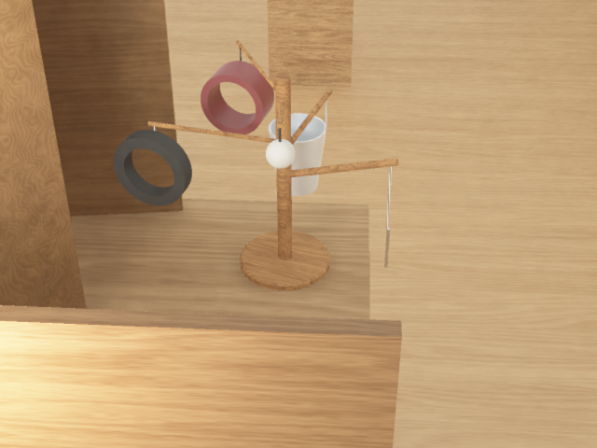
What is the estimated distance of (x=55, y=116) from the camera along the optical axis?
1.46 metres

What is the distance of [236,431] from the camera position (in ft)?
2.80

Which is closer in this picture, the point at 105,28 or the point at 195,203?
the point at 105,28

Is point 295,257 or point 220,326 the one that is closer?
point 220,326

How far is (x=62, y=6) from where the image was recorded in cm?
135.2

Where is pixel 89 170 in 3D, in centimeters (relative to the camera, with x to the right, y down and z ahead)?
(-34.1, -8.7, 151.7)

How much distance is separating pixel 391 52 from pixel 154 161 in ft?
7.91

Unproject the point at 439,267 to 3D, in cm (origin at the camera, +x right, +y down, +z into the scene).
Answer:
(40.0, 12.3, 264.2)

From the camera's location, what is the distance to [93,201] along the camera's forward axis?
1.55 metres

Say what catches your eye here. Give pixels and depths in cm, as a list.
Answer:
- ball [280, 153]: 123.3 cm

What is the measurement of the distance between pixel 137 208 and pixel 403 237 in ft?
4.35

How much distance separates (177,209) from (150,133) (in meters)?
0.33

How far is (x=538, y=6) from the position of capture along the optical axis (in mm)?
4155

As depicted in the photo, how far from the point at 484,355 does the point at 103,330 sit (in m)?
1.71

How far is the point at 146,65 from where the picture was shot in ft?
4.65

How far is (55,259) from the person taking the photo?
4.068 feet

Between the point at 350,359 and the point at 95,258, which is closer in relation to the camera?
the point at 350,359

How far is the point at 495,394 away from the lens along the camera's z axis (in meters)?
2.24
